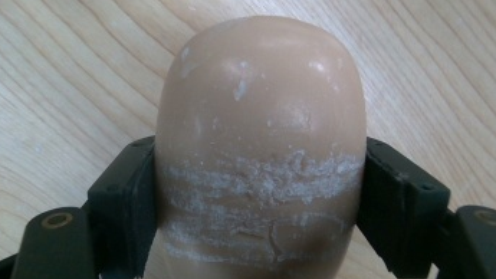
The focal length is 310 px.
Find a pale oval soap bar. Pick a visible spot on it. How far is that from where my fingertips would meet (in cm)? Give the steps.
Where the fingertips would meet: at (261, 166), depth ≈ 11.2 cm
Pale oval soap bar: at (260, 144), depth ≈ 6.7 cm
Ahead = object depth − fingertip depth = 6.7 − 11.2 = -4.5 cm
Right of the fingertips ≈ -0.4 cm
Down from the fingertips ≈ -0.7 cm
Total distance = √(ahead² + right² + down²) = √((-4.5)² + (-0.4)² + (-0.7)²) = 4.6 cm
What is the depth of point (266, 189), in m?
0.069
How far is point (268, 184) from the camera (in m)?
0.069
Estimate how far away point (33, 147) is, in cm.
12.3
